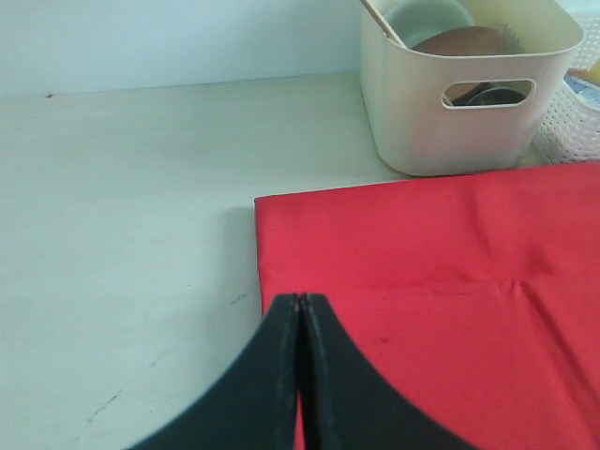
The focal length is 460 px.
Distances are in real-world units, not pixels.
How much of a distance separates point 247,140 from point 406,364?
31.3 cm

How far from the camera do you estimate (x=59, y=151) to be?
538 millimetres

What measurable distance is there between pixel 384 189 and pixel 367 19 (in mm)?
180

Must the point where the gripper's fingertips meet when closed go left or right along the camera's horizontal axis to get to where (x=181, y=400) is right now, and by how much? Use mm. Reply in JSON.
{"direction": "left", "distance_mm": 85}

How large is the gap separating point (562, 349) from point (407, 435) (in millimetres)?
347

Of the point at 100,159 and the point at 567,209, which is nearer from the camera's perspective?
the point at 567,209

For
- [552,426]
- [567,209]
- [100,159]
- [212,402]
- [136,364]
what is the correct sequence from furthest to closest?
[100,159] > [567,209] > [136,364] > [552,426] > [212,402]

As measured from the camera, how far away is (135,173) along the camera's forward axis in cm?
50.7

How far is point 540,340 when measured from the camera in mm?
351

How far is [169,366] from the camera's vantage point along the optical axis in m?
0.350

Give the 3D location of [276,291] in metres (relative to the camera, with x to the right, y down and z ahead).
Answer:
(-0.018, 0.070, 0.374)

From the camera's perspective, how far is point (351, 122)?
0.565 m

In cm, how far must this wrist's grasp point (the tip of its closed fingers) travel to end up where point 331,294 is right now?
26.4

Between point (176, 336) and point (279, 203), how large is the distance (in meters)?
0.151

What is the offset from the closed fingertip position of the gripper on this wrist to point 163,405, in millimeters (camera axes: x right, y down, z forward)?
(-97, 111, 210)

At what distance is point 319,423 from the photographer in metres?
0.067

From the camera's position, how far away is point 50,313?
0.386 m

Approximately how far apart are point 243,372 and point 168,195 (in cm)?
42.4

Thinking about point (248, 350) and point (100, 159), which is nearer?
point (248, 350)

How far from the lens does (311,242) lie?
0.412m

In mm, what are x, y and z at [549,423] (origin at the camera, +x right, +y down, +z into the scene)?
(168, 146, 311)

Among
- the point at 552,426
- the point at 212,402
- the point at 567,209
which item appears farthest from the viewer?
the point at 567,209

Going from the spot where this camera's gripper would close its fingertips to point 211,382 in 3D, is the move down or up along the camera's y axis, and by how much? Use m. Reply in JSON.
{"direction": "down", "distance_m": 0.099}

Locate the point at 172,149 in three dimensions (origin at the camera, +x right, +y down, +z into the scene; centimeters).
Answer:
(-14.6, -6.4, 53.6)

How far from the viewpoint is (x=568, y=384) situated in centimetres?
32.8

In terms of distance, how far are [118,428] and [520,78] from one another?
41.2 cm

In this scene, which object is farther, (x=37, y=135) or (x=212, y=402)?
(x=37, y=135)
